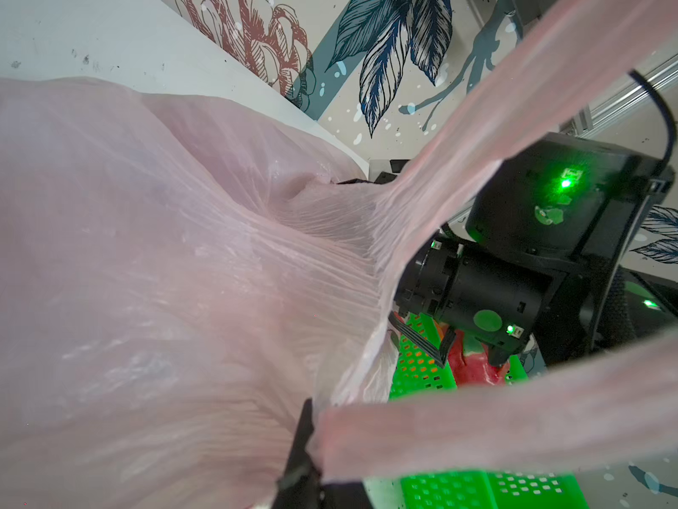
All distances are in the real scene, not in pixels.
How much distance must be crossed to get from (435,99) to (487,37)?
0.131 meters

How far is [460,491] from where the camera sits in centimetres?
25.3

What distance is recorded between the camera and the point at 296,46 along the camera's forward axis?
50.4cm

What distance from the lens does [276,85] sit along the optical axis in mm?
543

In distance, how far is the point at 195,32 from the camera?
422 millimetres

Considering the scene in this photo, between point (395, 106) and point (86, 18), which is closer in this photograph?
point (86, 18)

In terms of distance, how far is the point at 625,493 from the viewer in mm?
608

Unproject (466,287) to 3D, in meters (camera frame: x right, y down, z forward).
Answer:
(0.079, 0.019, 0.185)

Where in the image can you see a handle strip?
(529, 423)

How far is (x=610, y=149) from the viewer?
142 mm

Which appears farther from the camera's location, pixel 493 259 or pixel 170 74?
pixel 170 74

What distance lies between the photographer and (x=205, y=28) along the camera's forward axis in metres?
0.445

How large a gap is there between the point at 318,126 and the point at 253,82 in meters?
0.169

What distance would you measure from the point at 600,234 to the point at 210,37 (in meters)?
0.566

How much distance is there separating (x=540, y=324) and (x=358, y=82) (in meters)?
0.548

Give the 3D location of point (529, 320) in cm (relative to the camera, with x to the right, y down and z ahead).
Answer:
(11.1, 3.6, 17.7)

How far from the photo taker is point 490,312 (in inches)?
7.20

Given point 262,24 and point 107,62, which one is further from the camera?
point 262,24
